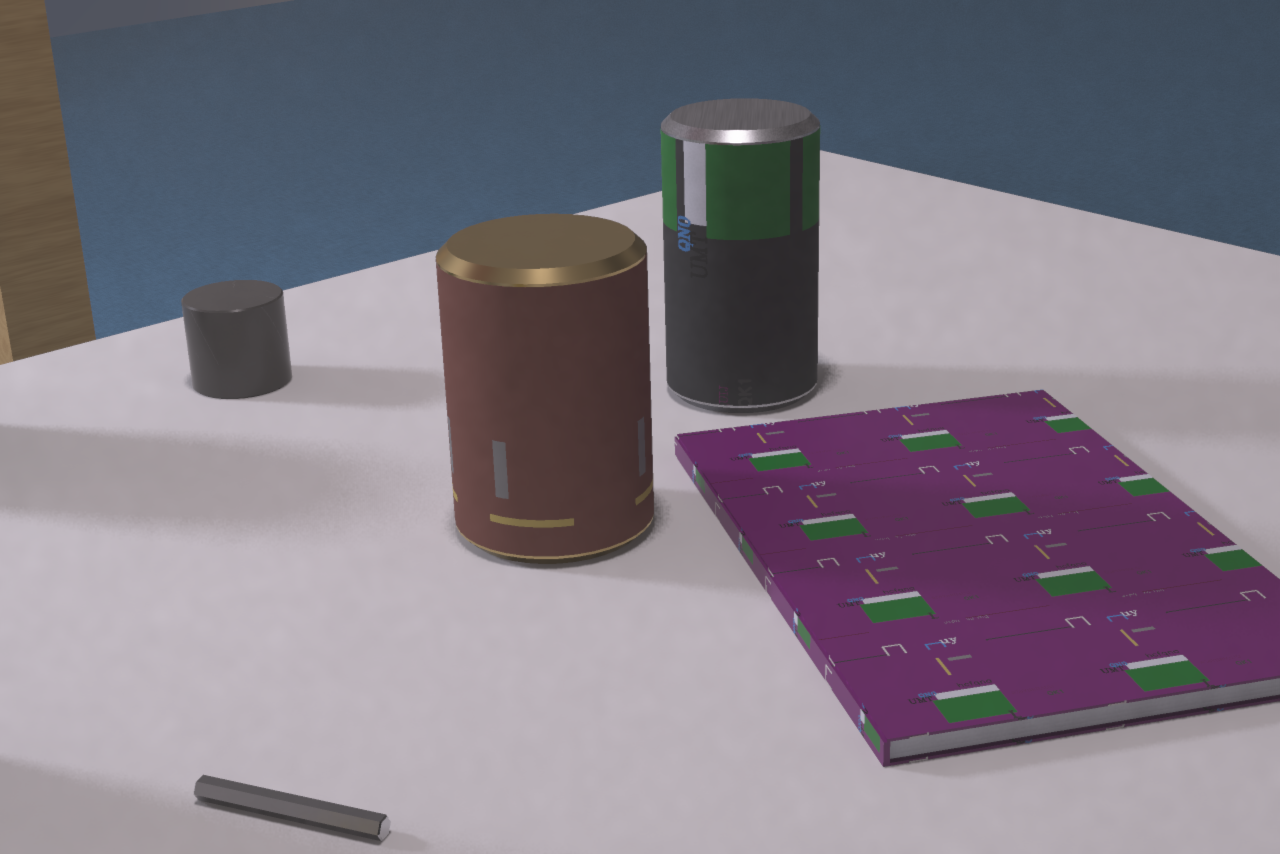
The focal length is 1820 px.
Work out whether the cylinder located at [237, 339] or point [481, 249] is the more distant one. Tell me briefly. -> The cylinder located at [237, 339] is further.
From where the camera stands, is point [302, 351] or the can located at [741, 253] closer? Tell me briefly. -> The can located at [741, 253].
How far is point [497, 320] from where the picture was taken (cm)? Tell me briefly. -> 61.0 centimeters or so.
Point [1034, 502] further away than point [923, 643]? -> yep
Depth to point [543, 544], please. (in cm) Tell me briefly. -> I'd say 63.9 centimeters.
